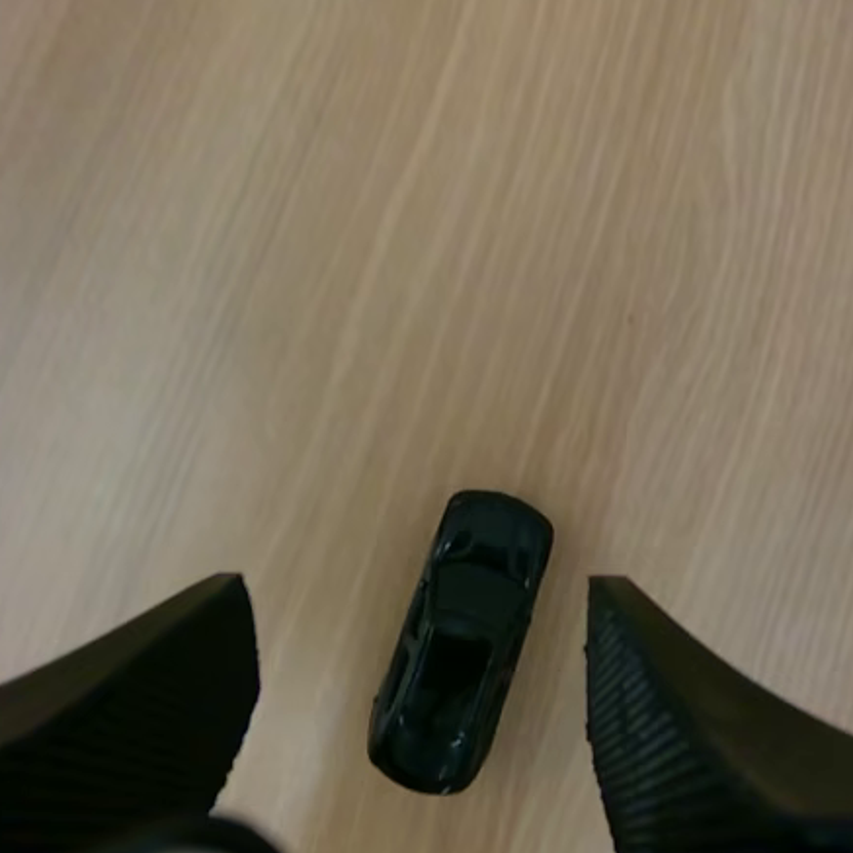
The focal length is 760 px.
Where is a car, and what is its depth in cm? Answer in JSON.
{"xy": [461, 643], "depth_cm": 16.6}
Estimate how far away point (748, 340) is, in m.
0.203
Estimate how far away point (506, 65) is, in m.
0.211
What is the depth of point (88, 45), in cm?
20.6
